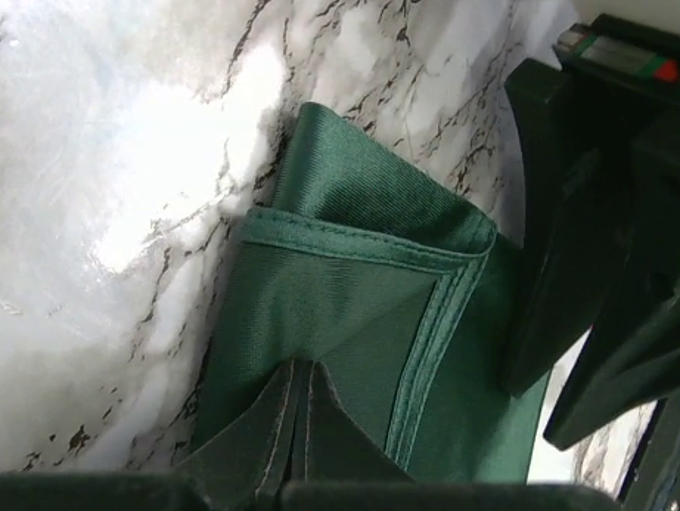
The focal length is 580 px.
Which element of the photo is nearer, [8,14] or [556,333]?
[8,14]

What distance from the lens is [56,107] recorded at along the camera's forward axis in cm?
10.8

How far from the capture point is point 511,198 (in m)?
0.219

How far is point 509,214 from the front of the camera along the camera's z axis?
0.219 meters

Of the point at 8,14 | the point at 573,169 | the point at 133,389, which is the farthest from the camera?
the point at 573,169

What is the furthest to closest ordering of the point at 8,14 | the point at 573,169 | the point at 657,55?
the point at 573,169 → the point at 657,55 → the point at 8,14

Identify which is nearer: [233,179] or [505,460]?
[233,179]

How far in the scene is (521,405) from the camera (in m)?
0.232

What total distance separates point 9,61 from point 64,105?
0.036 feet

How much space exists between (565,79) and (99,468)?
153mm

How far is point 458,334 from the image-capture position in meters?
0.200

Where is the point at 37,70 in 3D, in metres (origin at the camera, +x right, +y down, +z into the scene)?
(-0.055, -0.033, 0.105)

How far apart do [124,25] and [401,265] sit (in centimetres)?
9.2

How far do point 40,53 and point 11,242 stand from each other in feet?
0.114

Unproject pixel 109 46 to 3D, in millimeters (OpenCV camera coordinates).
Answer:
(-45, -40, 114)

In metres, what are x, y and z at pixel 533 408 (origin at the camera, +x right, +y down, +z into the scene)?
(0.081, 0.064, 0.240)

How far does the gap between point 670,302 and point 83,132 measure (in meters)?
0.149

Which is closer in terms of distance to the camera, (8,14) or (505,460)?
(8,14)

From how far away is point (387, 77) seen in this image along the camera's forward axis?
16.7 centimetres

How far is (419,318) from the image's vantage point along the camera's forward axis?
7.19 inches

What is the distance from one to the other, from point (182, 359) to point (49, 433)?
32mm

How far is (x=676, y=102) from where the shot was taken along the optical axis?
13.6 centimetres

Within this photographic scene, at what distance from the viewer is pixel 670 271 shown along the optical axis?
0.150m
